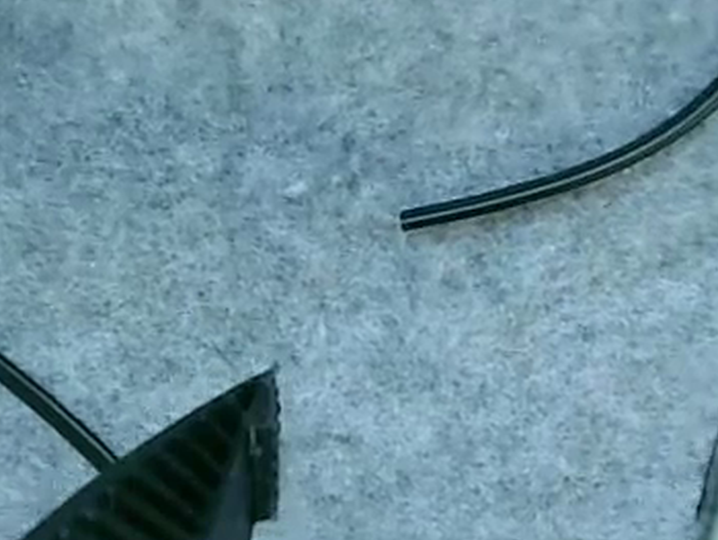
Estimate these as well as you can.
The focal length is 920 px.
How far is pixel 353,485 from where the picture was taken (centimeters)?
=> 19.3 centimeters.
How far off is pixel 150,233 from pixel 575,506 (centimeters)?
=> 10.1 centimeters.
How far away from the viewer does pixel 21,321 sit (centimeters)?
=> 18.7 centimeters.
how far away is pixel 230,196 from the camera in this shot
(Unit: centimeters)
=> 17.2 centimeters.
Pixel 575,506 closer than 9 centimeters to the lens? Answer yes or no.
=> No.
How far is pixel 11,204 from me, looking through this camera (centimeters)?
=> 17.7 centimeters.
Please report the distance between the lens and pixel 150,233. (Unit: centimeters)
=> 17.7 centimeters.
